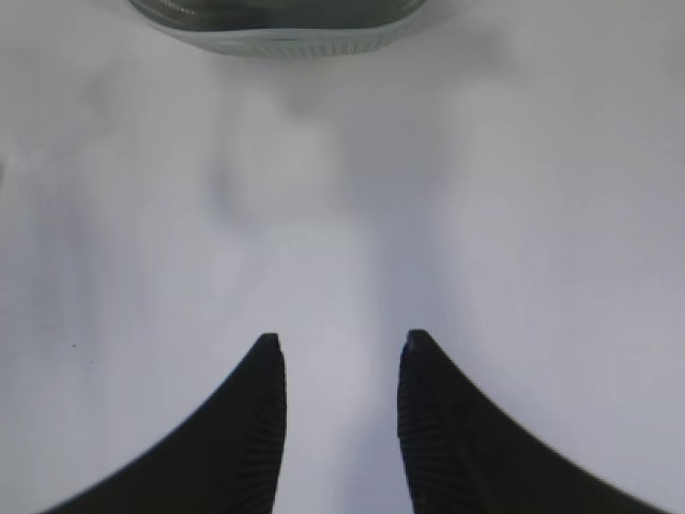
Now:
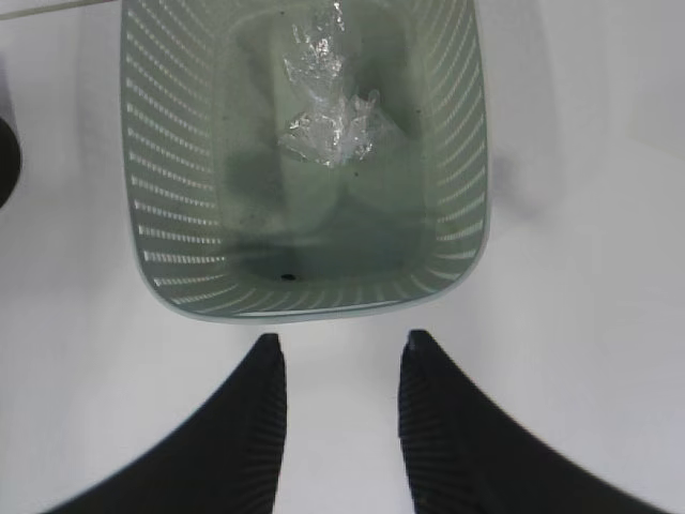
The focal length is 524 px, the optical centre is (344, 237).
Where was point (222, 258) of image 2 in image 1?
[191, 12]
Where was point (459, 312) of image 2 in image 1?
[415, 86]
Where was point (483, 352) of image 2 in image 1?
[431, 124]
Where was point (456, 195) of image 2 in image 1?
out of view
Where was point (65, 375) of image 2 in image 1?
[40, 120]
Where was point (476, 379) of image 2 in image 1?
[423, 147]
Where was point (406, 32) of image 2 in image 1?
out of view
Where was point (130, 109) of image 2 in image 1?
out of view
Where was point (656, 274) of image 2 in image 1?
[595, 61]
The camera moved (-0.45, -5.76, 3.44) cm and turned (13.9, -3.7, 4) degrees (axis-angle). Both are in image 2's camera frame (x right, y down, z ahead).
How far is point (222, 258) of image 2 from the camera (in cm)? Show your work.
Match in image 1: (191, 12)
Lens distortion: small
Corrected for the turn = (191, 12) rotated by (-13.9, 3.7, -4) degrees = (226, 162)
Disparity in y = 162 - 258 = -96 px
Pixels from centre = 162 - 237 = -75 px
Depth = (focal length * move down - pixels from centre * move ahead) / disparity = (524 * (-5.76) - (-75) * 3.44) / (-96) = (-3018.24 - (-258)) / (-96) = -2760.24 / (-96) = 28.8 cm
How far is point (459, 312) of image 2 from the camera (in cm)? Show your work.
Match in image 1: (415, 86)
Lens distortion: small
Corrected for the turn = (415, 86) rotated by (-13.9, 3.7, -4) degrees = (440, 211)
Disparity in y = 211 - 312 = -101 px
Pixels from centre = 211 - 237 = -26 px
Depth = (focal length * move down - pixels from centre * move ahead) / disparity = (524 * (-5.76) - (-26) * 3.44) / (-101) = (-3018.24 - (-89.44)) / (-101) = -2928.8 / (-101) = 29.0 cm
